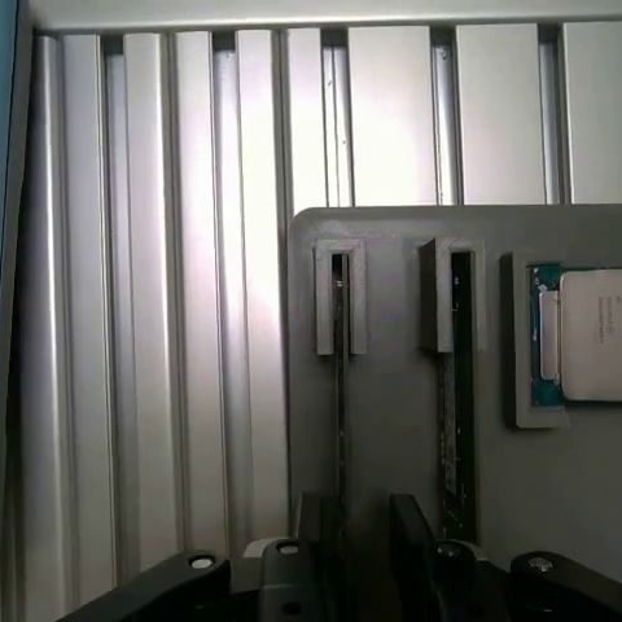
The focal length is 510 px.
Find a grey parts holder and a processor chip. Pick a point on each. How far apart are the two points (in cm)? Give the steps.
Grey parts holder: pixel (610, 491), depth ≈ 17.5 cm
Processor chip: pixel (617, 323), depth ≈ 16.3 cm
Offset in the image plane ≈ 5.9 cm
Depth offset = 17.5 - 16.3 = 1.2 cm
Total distance = sqrt(offset in the image plane^2 + depth offset^2) = sqrt(5.9^2 + 1.2^2) = 6.0 cm
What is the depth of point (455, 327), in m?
0.16
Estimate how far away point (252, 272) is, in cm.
18.6
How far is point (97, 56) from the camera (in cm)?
18.8
